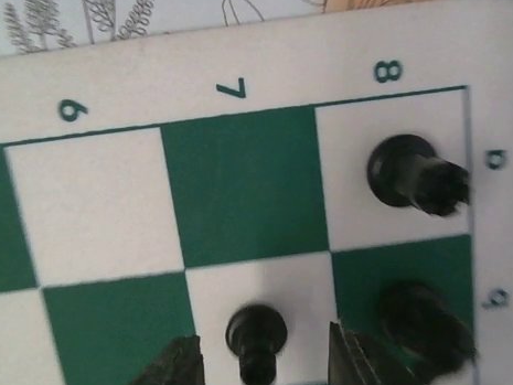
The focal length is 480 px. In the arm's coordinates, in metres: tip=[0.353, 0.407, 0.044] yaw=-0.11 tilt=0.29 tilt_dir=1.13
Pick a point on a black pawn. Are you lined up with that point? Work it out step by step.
Black pawn: pixel (256, 332)
Going straight down, the gripper lands at: (268, 308)
Offset right in the image ≈ -0.004 m
Offset up in the image ≈ -0.004 m
Image right, in the arm's axes = (cos(yaw), sin(yaw)) = (cos(-0.11), sin(-0.11)) = (0.994, -0.110)
Image up, in the arm's axes = (-sin(yaw), cos(yaw)) = (0.110, 0.994)
Move = offset right * image right + offset up * image up = -0.004 * (0.994, -0.110) + (-0.004) * (0.110, 0.994) = (-0.004, -0.004) m
New position = tip + move = (0.353, 0.407) + (-0.004, -0.004) = (0.349, 0.403) m
Length of the move = sqrt((-0.004)^2 + (-0.004)^2) = 0.006 m
Lined up (within 0.02 m)? 0.006 < 0.02, so yes
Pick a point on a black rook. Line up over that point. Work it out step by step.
Black rook: pixel (415, 175)
Going straight down, the gripper lands at: (268, 308)
Offset right in the image ≈ 0.028 m
Offset up in the image ≈ 0.036 m
Image right, in the arm's axes = (cos(yaw), sin(yaw)) = (cos(-0.11), sin(-0.11)) = (0.994, -0.110)
Image up, in the arm's axes = (-sin(yaw), cos(yaw)) = (0.110, 0.994)
Move = offset right * image right + offset up * image up = 0.028 * (0.994, -0.110) + 0.036 * (0.110, 0.994) = (0.032, 0.033) m
New position = tip + move = (0.353, 0.407) + (0.032, 0.033) = (0.385, 0.440) m
Length of the move = sqrt(0.032^2 + 0.033^2) = 0.046 m
Lined up before moving (within 0.02 m)? 0.046 >= 0.02, so no
